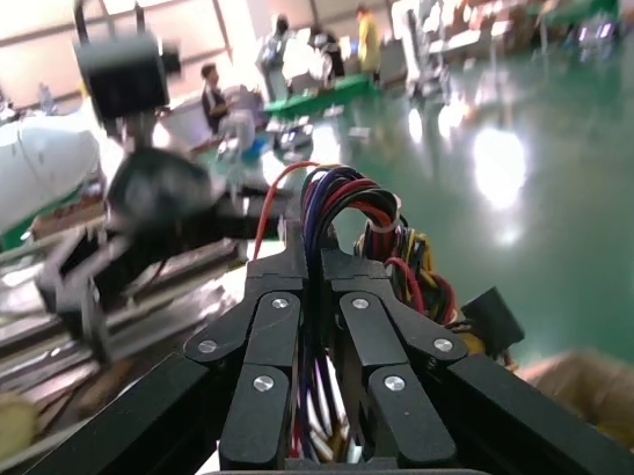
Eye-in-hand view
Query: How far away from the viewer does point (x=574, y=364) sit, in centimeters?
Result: 51
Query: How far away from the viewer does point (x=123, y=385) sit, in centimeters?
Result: 165
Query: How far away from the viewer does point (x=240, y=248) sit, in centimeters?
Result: 146
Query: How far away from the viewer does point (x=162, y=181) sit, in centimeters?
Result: 30
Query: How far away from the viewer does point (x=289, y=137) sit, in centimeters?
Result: 644
